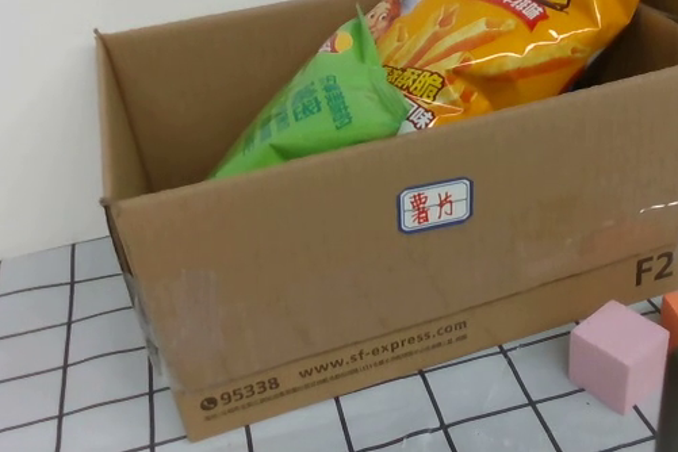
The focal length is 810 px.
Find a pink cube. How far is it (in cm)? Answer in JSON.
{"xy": [617, 359], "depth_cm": 40.7}
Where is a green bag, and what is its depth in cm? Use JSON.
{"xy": [337, 104], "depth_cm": 39.5}
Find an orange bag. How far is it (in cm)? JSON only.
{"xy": [506, 14], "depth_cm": 46.5}
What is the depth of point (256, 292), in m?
0.383
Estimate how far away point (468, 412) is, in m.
0.430
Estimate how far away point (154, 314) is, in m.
0.370
